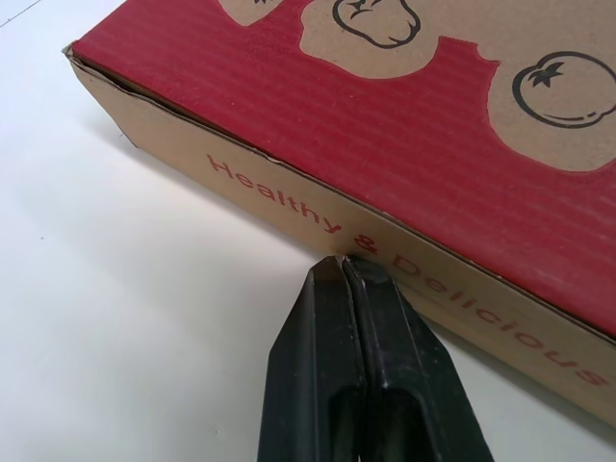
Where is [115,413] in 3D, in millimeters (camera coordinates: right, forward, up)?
(-52, 98, -49)

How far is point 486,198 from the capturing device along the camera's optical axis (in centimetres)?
7.3

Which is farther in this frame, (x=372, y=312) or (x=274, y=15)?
(x=274, y=15)

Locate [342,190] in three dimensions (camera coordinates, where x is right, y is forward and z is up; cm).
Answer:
(0.6, 7.5, 0.8)

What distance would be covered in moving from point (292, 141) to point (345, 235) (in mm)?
25

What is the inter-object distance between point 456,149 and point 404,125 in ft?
0.04

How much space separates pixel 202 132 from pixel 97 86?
39mm

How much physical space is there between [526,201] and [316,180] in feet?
0.14

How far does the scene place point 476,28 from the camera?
3.63 inches

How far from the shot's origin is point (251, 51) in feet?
0.30

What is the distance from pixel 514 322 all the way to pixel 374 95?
0.06 metres

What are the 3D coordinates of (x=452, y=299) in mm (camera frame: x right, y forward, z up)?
(32, 84, -16)

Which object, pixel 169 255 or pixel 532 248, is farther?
pixel 169 255

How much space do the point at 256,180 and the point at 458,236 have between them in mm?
49

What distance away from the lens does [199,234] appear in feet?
0.38

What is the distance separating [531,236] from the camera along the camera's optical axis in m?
0.07

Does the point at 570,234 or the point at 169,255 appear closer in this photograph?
the point at 570,234

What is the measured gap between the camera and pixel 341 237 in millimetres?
92

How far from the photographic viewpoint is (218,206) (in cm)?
12.0

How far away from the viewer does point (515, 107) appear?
83 millimetres

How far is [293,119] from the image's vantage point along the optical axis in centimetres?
8.3
